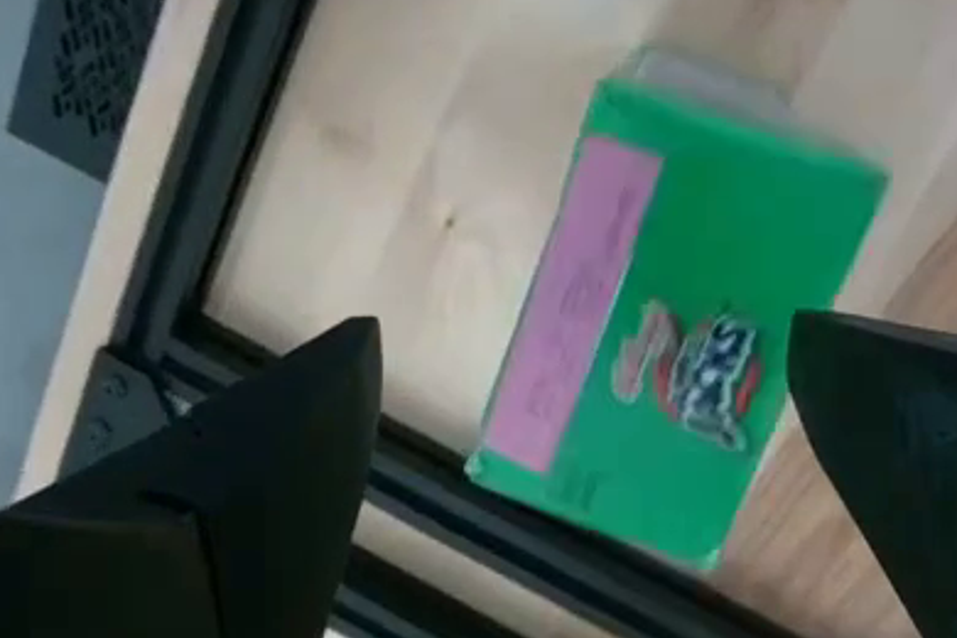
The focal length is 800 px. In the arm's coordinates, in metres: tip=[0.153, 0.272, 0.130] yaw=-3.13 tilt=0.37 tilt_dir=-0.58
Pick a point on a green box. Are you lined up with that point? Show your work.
Green box: pixel (683, 310)
Going straight down, the gripper lands at: (622, 296)
Error right in the image ≈ 0.010 m
Error up in the image ≈ -0.002 m
Image right, in the arm's axes = (cos(yaw), sin(yaw)) = (cos(-3.13), sin(-3.13)) = (-1.000, -0.012)
Image up, in the arm's axes = (-sin(yaw), cos(yaw)) = (0.012, -1.000)
Move = error right × image right + error up × image up = 0.010 × (-1.000, -0.012) + (-0.002) × (0.012, -1.000) = (-0.010, 0.002) m
New position = tip + move = (0.153, 0.272) + (-0.010, 0.002) = (0.143, 0.274) m
Length of the move = √((-0.010)² + 0.002²) = 0.010 m
Lined up (within 0.02 m)? 0.010 < 0.02, so yes
